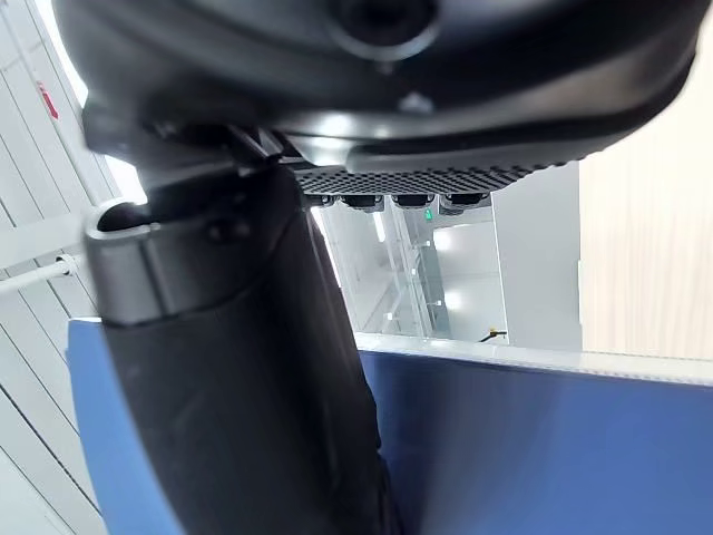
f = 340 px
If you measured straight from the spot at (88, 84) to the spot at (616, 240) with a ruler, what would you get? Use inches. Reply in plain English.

My estimate is 18.4 in.

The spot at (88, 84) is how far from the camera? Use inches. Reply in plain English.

Looks like 2.0 in.

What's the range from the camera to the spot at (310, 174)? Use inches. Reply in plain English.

3.1 in.

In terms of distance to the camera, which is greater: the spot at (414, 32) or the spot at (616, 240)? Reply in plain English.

The spot at (616, 240) is farther.

